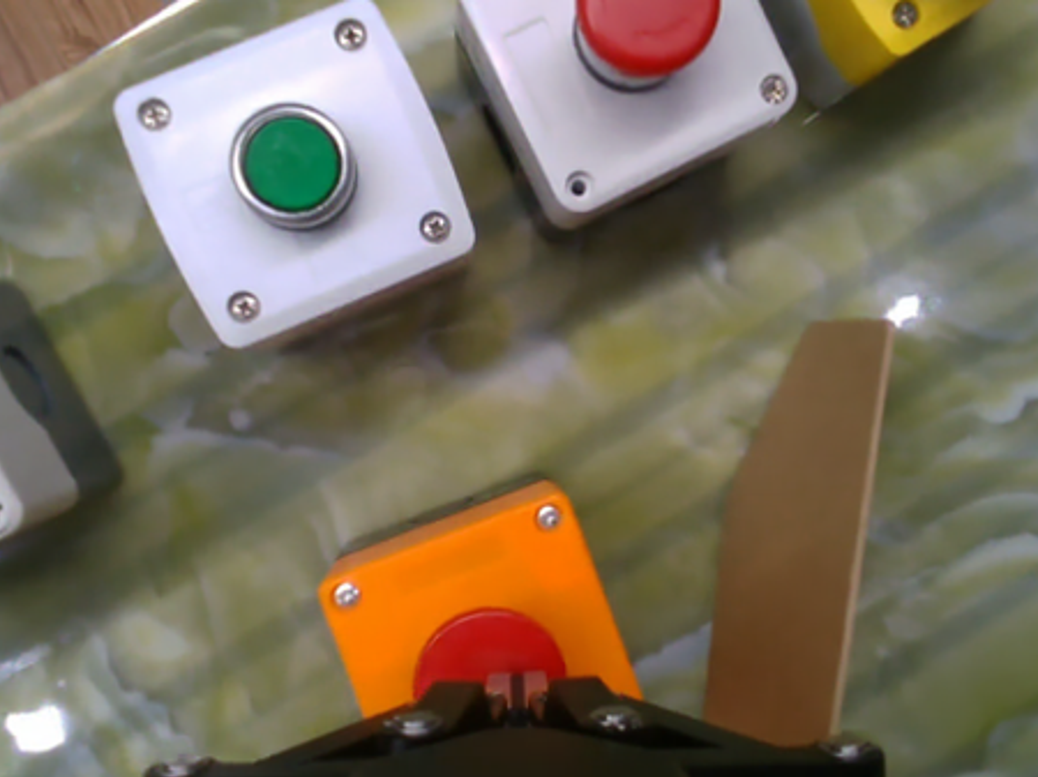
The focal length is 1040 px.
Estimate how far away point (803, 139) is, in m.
0.347
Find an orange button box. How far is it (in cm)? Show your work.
Pixel: (411, 607)
Endpoints: (349, 674), (600, 581)
Apparent size = √((600 − 349)² + (674 − 581)²) = 268 px
Physical size ≈ 7.1 cm
Depth = focal length × physical size / apparent size = 1040 × 7.1 / 268 = 27.6 cm
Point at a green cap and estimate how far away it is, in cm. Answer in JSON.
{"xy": [294, 174], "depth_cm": 25.0}
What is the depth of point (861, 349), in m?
0.306
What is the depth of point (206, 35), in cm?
33.1
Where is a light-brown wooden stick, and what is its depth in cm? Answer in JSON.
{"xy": [801, 531], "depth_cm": 29.0}
